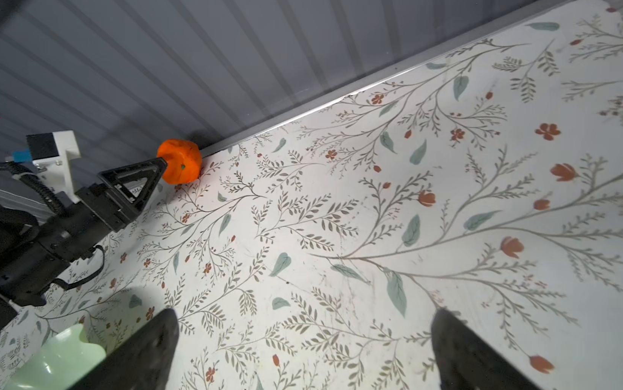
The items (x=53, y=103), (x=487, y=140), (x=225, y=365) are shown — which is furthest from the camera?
(x=53, y=103)

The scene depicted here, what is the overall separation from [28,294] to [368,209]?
40.1 centimetres

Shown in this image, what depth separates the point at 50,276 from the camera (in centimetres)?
30.7

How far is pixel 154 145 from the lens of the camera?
1.636ft

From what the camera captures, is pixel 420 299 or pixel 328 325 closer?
pixel 420 299

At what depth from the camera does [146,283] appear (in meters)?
0.40

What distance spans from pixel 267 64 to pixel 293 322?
0.32 m

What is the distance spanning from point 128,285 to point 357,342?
14.91 inches

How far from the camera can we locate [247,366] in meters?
0.27

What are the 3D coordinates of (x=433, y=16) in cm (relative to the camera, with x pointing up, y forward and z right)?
(21.5, 31.8, 15.6)

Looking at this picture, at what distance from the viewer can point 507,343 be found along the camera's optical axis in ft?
0.64

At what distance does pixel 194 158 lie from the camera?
0.41 meters

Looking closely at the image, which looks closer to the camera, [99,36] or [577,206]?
[577,206]

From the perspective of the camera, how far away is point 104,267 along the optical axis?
18.24 inches

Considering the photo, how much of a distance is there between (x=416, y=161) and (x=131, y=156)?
0.55 metres

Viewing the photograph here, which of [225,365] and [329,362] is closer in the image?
[329,362]

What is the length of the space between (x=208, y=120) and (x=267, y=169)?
0.550 feet

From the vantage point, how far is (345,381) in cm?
23.1

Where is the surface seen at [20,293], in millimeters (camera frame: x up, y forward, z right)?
(-104, 289, -331)

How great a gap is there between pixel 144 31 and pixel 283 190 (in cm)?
26.4

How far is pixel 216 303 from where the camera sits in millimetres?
322

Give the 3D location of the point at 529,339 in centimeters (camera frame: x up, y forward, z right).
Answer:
(-9.5, 19.0, 15.4)

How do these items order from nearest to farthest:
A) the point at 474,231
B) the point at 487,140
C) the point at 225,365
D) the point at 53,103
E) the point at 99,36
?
the point at 474,231
the point at 487,140
the point at 225,365
the point at 99,36
the point at 53,103
